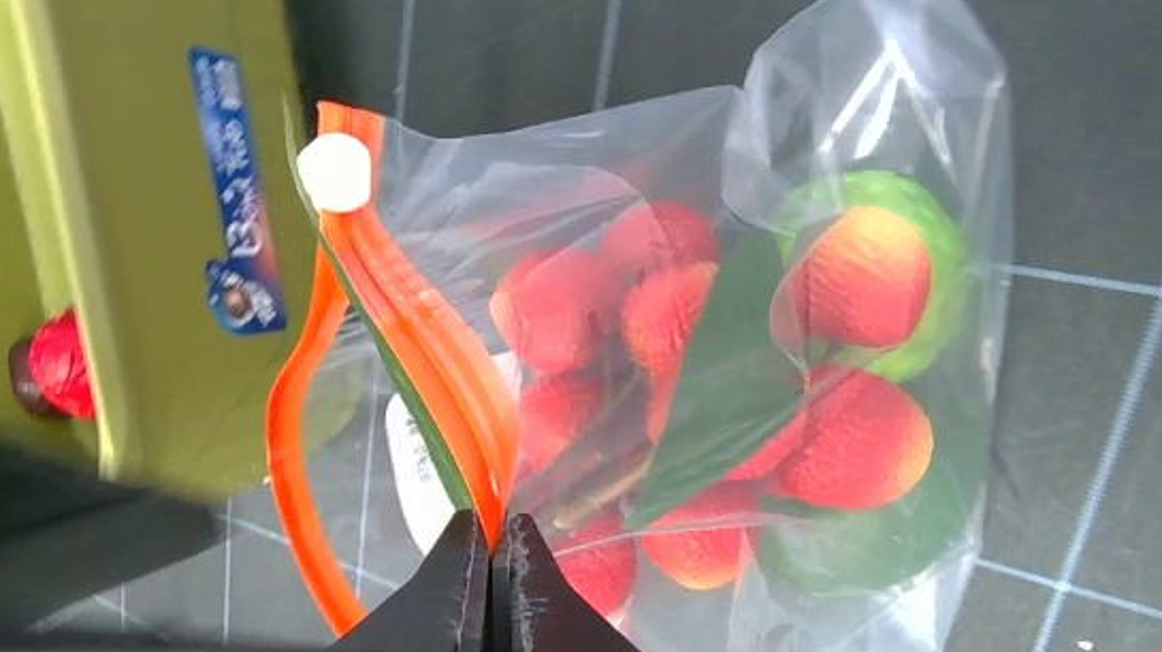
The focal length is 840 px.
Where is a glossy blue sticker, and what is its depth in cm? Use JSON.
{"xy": [241, 280], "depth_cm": 35.1}
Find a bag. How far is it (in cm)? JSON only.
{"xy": [764, 331], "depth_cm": 29.8}
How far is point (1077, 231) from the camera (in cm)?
27.9
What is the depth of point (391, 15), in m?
0.39
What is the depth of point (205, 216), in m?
0.33
